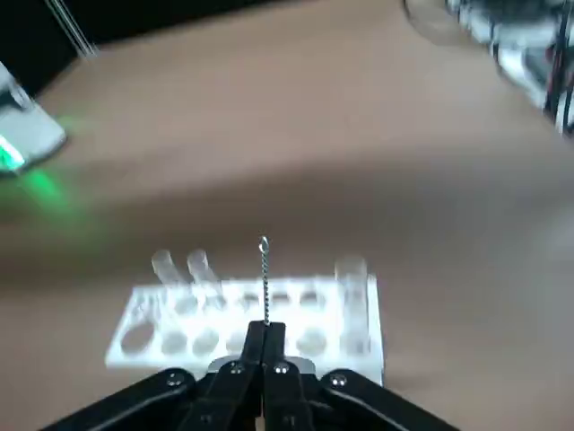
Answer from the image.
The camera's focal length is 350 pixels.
Operator: In the actual world, pixel column 165, row 349 is how far from pixel column 515, row 327? A rough figure will do.
Robot: About 315 millimeters
Operator: How much further away from here is pixel column 93, row 132 than pixel column 481, row 183? A rough figure will do.
Robot: About 352 millimeters
Operator: Which one's further back, pixel column 515, row 327 or pixel column 165, row 349?
Robot: Pixel column 515, row 327
